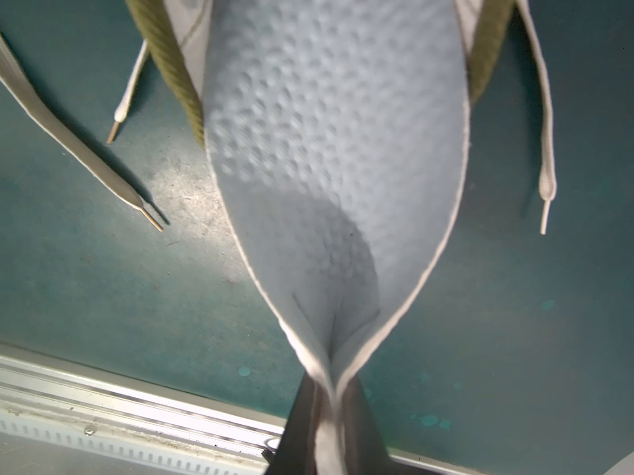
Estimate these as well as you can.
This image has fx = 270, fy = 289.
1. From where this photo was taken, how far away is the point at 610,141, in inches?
around 6.1 in
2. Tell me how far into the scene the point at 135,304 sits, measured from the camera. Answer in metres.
around 0.222 m
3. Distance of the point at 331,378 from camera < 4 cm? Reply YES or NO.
NO
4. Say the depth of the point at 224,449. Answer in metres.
around 0.304 m
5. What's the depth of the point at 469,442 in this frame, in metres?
around 0.286 m
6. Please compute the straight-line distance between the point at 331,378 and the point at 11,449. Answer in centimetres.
around 48.4 cm
